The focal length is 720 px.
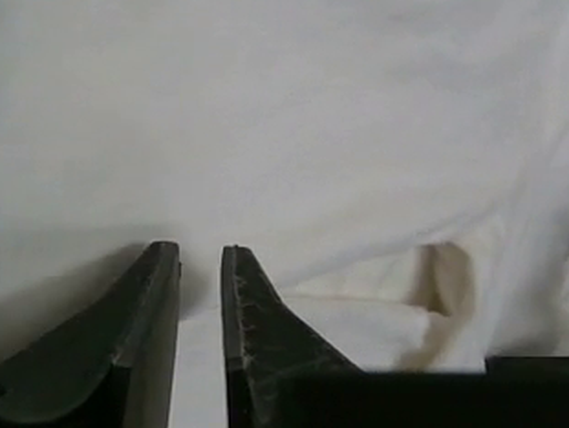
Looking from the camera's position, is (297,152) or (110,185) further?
(297,152)

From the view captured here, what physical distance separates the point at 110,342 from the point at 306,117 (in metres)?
0.114

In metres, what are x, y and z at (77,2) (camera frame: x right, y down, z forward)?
(-0.037, -0.038, 0.124)

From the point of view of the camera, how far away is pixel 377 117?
0.727 ft

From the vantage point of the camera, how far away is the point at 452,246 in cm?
28.8

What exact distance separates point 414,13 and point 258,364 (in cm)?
16.4

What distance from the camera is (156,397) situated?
0.371 feet

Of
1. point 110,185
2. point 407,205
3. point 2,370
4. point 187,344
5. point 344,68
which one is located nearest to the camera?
point 2,370

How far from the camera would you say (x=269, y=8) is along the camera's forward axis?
16.9 centimetres

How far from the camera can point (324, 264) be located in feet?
0.705

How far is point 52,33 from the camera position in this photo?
0.122 meters

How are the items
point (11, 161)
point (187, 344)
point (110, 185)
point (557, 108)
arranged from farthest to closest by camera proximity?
point (557, 108) > point (187, 344) > point (110, 185) > point (11, 161)

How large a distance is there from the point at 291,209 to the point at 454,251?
11.4 centimetres

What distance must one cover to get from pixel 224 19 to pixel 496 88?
0.161m

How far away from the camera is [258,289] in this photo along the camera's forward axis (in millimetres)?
115

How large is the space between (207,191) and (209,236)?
12 mm

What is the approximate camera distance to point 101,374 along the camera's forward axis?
0.263ft

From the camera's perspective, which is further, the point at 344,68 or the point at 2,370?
the point at 344,68

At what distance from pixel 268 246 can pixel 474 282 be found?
0.136 m

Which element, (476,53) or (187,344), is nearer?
(187,344)

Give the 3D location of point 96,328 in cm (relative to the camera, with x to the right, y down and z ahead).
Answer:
(-2.5, 1.5, 9.6)

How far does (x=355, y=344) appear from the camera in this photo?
0.807ft

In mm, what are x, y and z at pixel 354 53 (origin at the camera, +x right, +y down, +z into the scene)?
(19, -45, 203)
